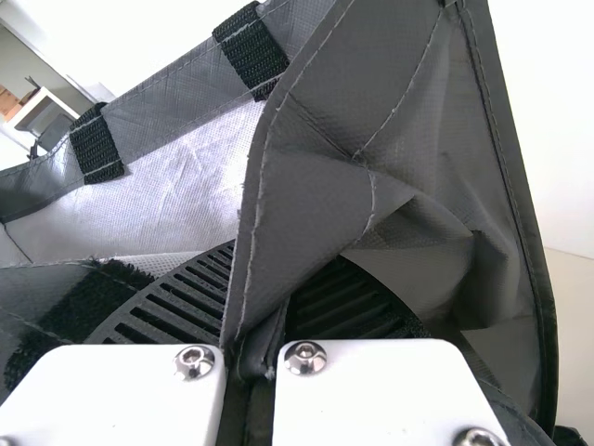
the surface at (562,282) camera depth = 33.0 cm
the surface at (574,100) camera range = 30.2 cm
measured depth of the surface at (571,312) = 31.0 cm
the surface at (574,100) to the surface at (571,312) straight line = 18.0 cm
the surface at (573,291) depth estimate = 32.0 cm
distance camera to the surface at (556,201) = 32.2 cm
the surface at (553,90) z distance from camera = 31.2 cm
